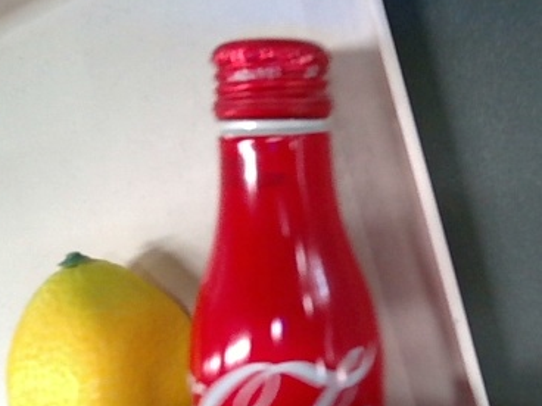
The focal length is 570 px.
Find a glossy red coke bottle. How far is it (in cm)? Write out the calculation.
Pixel: (284, 402)
Edges: (191, 331), (377, 329)
Span in pixels = sqrt((377 - 191)^2 + (331 - 329)^2) = 186 px
Actual span: about 4.5 cm
Distance from the camera = focal length * actual span / span in pixels = 570 * 4.5 / 186 = 13.8 cm
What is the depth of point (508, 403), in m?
0.17
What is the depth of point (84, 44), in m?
0.18
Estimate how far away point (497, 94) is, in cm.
15.2
